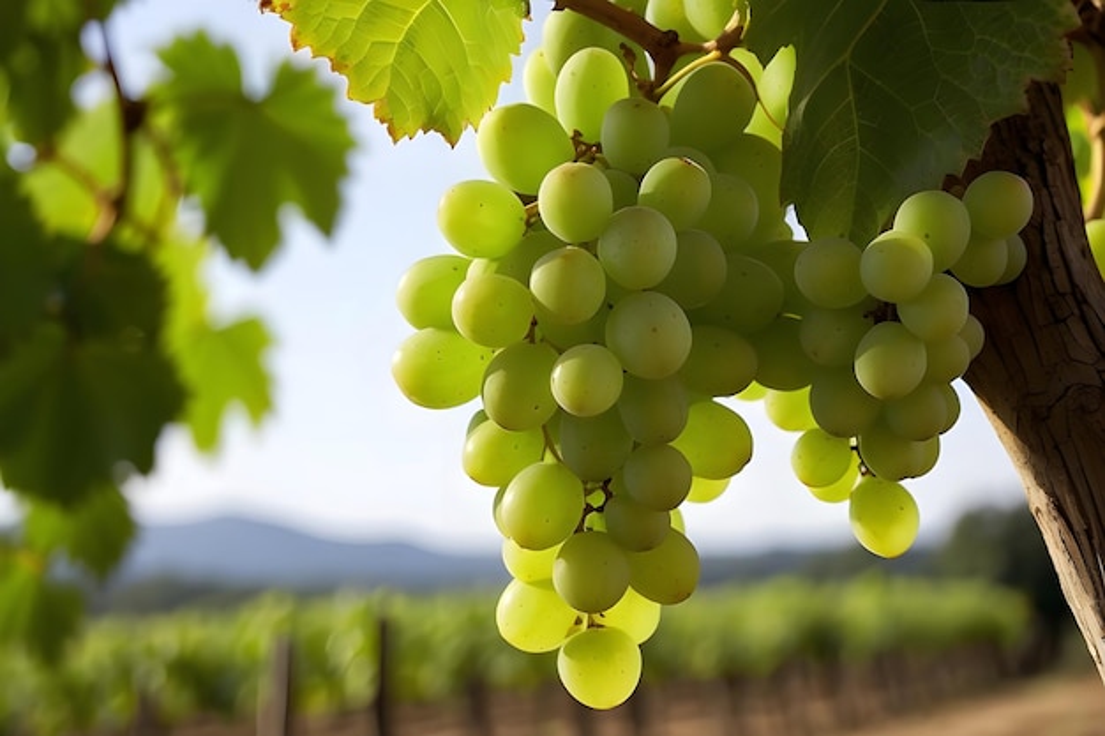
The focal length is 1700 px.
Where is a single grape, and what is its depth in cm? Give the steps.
Position in the image: (438, 368)
Endpoints: (392, 366), (484, 369)
Size in pixels = √((484 - 392)² + (369 - 366)²) = 92 px
Physical size ≈ 1.8 cm
Depth = focal length × physical size / size in pixels = 1700 × 1.8 / 92 = 33.3 cm
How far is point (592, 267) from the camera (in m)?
0.313
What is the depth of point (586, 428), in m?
0.323
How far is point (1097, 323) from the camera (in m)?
0.319
